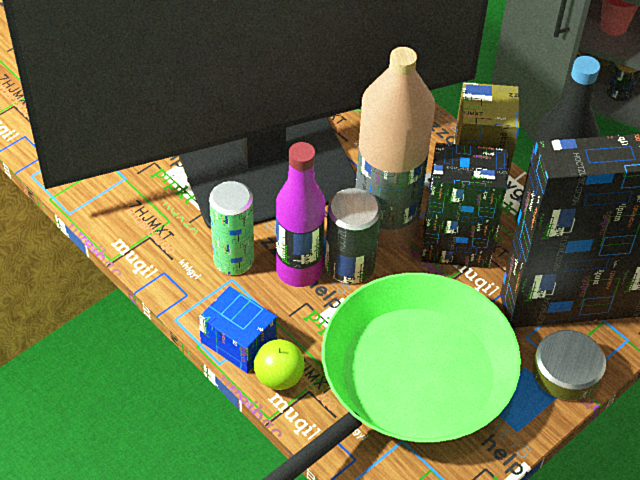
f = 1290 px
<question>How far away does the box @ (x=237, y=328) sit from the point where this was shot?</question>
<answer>1.56 meters</answer>
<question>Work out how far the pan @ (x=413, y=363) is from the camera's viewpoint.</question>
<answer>1.60 meters</answer>
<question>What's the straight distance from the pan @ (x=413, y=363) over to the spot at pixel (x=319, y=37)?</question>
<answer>0.42 meters</answer>
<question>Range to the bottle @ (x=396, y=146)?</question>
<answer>1.55 meters</answer>
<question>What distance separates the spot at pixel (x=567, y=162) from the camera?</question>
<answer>1.41 meters</answer>
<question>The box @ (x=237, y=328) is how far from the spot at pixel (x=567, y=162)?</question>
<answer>0.44 meters</answer>
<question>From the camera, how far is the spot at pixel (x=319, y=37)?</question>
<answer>1.61 meters</answer>
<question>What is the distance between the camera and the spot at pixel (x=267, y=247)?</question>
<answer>1.71 meters</answer>
